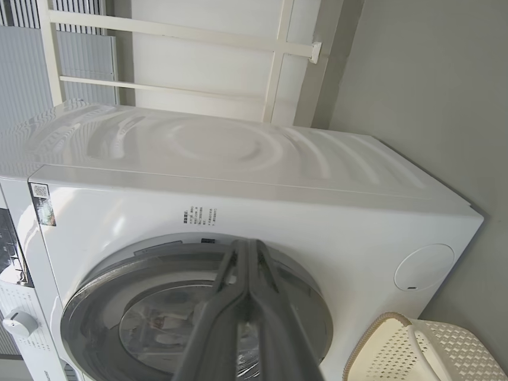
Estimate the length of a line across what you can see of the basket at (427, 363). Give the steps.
Physical size: about 24.3 cm
Edges: (347, 363), (497, 363)
Apparent size = 497 - 347 = 150 px
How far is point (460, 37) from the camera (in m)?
0.51
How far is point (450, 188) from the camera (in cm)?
51.3
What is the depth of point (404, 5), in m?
0.67
